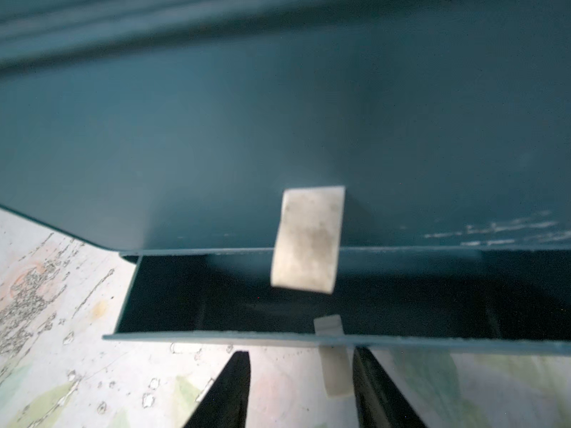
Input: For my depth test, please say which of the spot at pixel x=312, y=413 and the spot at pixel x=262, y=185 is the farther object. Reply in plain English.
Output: Between the spot at pixel x=312, y=413 and the spot at pixel x=262, y=185, the greater distance from the camera belongs to the spot at pixel x=312, y=413.
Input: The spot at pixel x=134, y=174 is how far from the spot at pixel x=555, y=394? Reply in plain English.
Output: The distance separating the spot at pixel x=555, y=394 and the spot at pixel x=134, y=174 is roughly 0.203 m.
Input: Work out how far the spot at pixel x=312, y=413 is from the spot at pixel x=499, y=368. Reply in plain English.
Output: Taking depth into account, the spot at pixel x=312, y=413 and the spot at pixel x=499, y=368 are 0.104 m apart.
